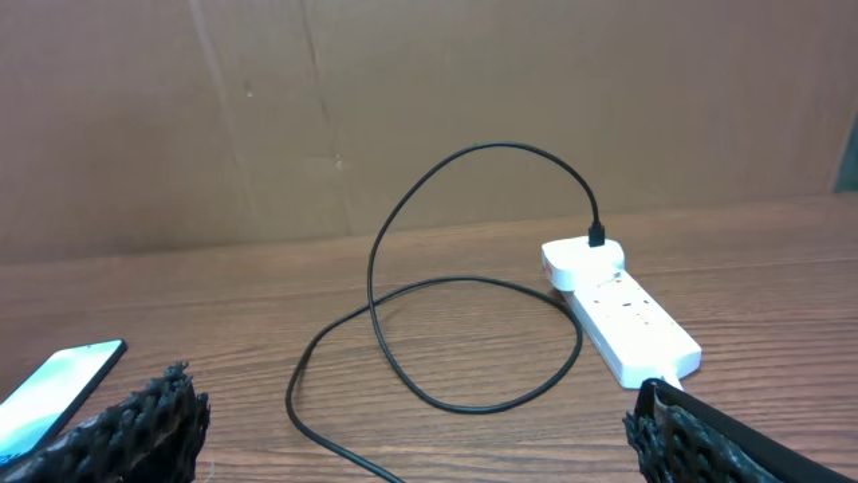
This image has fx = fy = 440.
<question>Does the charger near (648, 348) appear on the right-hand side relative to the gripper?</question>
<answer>Yes</answer>
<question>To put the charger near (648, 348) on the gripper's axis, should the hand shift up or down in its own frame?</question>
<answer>It's down in the gripper's frame.</answer>
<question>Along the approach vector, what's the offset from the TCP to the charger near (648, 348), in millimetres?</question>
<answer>The charger near (648, 348): 190 millimetres.</answer>
